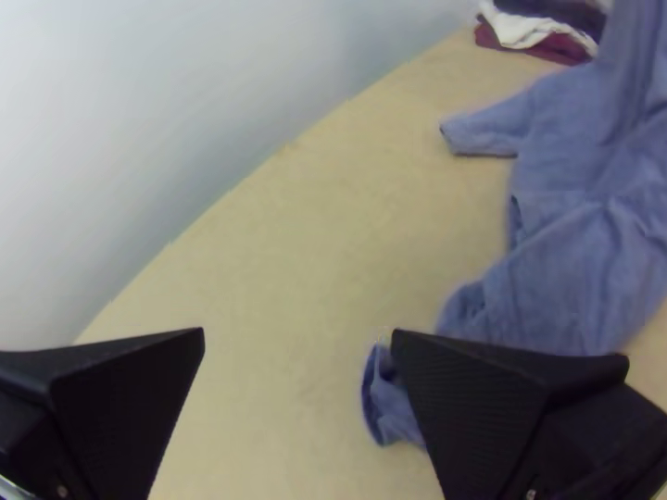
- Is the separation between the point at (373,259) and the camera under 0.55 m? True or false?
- true
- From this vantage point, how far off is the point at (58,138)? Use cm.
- Maybe 33.5 cm.
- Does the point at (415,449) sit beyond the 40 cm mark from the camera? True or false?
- false
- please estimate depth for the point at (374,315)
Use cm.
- It's 25.6 cm away.
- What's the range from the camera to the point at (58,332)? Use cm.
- 47.3 cm.
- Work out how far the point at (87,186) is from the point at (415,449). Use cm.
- My estimate is 56.6 cm.
